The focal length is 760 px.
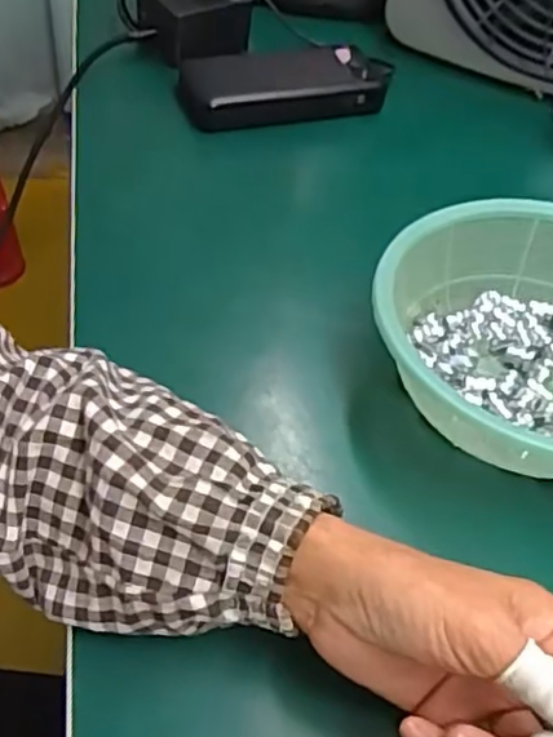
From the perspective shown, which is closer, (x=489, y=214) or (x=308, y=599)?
(x=308, y=599)

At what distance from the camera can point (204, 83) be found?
60.9cm

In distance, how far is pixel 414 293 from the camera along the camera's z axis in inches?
18.03

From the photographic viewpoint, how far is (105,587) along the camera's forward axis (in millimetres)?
308

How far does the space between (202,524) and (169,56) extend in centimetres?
50.2

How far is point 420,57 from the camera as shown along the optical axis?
734 mm

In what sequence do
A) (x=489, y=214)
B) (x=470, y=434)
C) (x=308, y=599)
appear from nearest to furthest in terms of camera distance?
1. (x=308, y=599)
2. (x=470, y=434)
3. (x=489, y=214)

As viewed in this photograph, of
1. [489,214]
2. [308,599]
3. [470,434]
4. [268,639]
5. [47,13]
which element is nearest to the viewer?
[308,599]

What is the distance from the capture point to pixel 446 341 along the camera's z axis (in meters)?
0.459

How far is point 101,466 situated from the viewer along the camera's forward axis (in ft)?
0.995

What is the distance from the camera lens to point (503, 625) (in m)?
0.261

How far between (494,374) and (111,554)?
252 mm

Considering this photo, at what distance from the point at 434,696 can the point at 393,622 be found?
4.8 cm

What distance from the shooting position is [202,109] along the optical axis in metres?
0.595

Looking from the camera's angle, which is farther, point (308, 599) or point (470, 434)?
point (470, 434)

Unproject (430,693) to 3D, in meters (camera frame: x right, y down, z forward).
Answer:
(0.060, 0.127, 0.290)

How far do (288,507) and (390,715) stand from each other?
0.337 feet

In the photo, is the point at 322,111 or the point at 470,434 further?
the point at 322,111

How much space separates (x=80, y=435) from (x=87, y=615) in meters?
0.077

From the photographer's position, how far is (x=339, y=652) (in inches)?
11.45

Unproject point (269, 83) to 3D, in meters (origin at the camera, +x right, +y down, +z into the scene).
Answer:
(-0.007, -0.220, 0.614)

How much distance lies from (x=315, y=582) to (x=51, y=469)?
12.5 cm

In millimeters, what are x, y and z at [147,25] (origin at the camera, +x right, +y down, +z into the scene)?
(-113, -294, 675)
